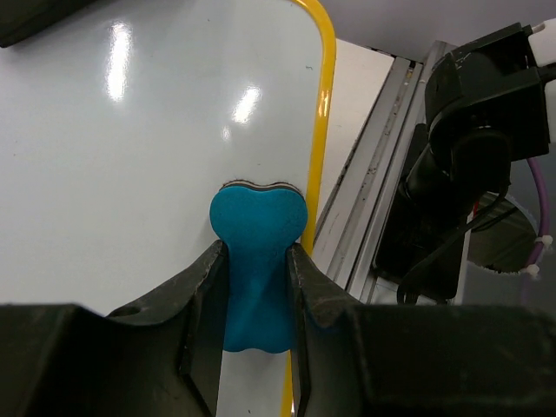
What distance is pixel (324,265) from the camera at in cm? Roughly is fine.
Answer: 29 centimetres
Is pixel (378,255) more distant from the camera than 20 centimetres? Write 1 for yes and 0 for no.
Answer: 1
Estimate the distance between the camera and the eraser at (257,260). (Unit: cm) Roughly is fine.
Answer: 13 centimetres
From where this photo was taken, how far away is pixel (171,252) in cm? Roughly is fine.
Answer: 15 centimetres
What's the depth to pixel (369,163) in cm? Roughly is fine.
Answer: 35 centimetres
